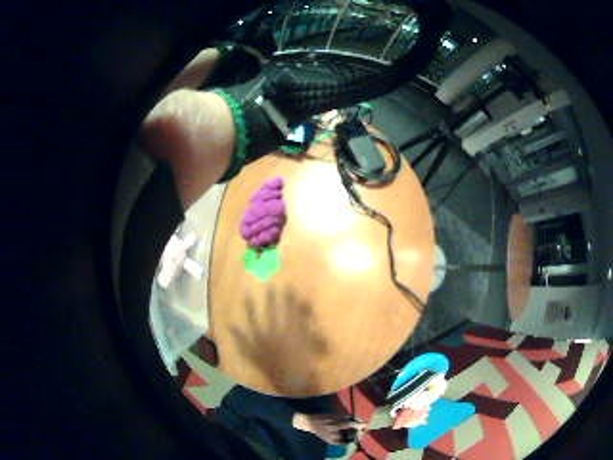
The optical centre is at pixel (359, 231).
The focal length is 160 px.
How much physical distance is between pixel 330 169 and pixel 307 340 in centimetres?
35.1

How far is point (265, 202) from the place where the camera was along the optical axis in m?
0.213

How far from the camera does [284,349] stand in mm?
230

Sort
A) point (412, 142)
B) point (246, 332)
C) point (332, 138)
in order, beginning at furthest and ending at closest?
point (412, 142) → point (332, 138) → point (246, 332)

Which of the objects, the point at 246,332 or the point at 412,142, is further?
the point at 412,142

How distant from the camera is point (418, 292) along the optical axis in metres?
0.322

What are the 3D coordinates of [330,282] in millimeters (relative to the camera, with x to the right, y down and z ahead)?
(-54, 94, 278)

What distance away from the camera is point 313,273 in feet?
0.896

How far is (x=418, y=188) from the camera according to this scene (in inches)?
14.33

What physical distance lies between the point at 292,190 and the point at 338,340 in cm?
31.0

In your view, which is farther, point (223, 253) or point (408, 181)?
point (408, 181)

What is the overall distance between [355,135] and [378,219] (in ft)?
0.627

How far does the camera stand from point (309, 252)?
27.6 cm

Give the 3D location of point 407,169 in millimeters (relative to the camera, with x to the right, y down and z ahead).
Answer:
(120, -157, 365)

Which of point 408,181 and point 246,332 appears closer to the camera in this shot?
point 246,332

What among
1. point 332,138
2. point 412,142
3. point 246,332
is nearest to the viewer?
point 246,332

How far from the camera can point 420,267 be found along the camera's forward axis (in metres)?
0.332

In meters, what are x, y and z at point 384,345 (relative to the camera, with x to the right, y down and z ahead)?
(0.054, 0.250, 0.282)

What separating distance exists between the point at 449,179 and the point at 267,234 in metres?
1.903

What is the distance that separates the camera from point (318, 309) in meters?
0.264

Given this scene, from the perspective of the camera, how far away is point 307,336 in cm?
24.9

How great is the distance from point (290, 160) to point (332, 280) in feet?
0.868

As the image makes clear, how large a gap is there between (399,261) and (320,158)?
278 mm
